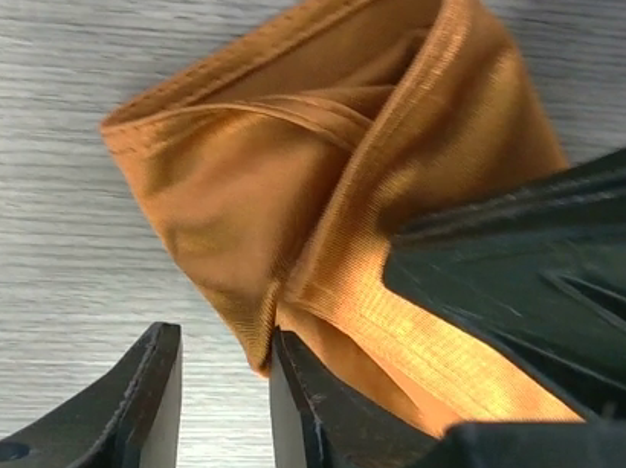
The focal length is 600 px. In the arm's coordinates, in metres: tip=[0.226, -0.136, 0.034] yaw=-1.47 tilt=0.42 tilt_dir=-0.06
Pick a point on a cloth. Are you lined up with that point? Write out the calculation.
Cloth: pixel (379, 105)
Where the gripper would land: (223, 341)
Offset right in the picture: about 0.036 m
Offset up in the picture: about 0.057 m
Picture right, in the arm's axes = (cos(yaw), sin(yaw)) = (cos(-1.47), sin(-1.47)) = (0.101, -0.995)
Picture up, in the arm's axes = (-sin(yaw), cos(yaw)) = (0.995, 0.101)
Move = offset right * picture right + offset up * picture up = 0.036 * (0.101, -0.995) + 0.057 * (0.995, 0.101) = (0.060, -0.030) m
Target = tip + move = (0.226, -0.136) + (0.060, -0.030) = (0.286, -0.166) m
Length of the move = sqrt(0.060^2 + (-0.030)^2) = 0.067 m
Lined up (within 0.02 m)? 0.067 >= 0.02, so no
